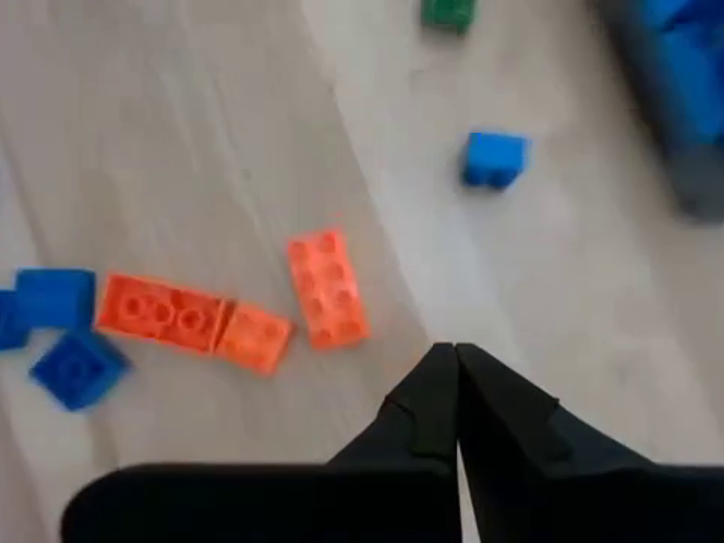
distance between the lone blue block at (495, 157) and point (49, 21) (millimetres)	276
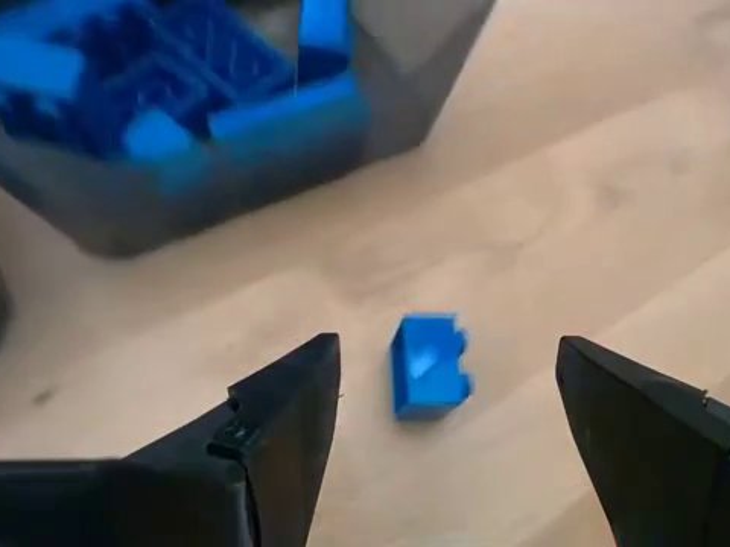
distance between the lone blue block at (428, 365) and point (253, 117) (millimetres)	120
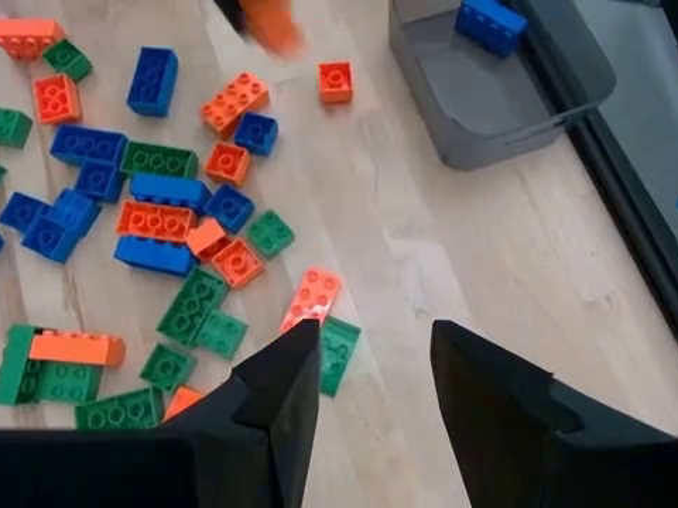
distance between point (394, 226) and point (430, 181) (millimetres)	57
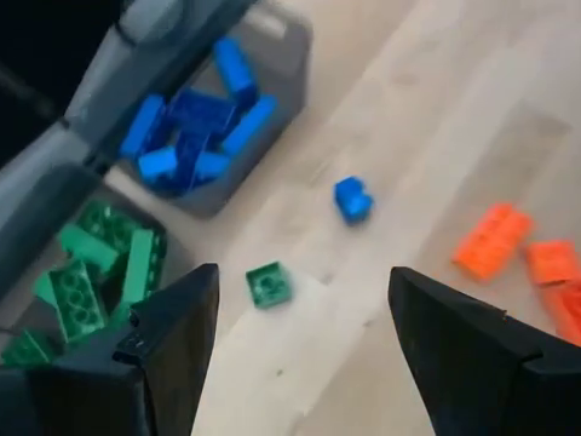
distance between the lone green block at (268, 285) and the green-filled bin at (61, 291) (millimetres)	176
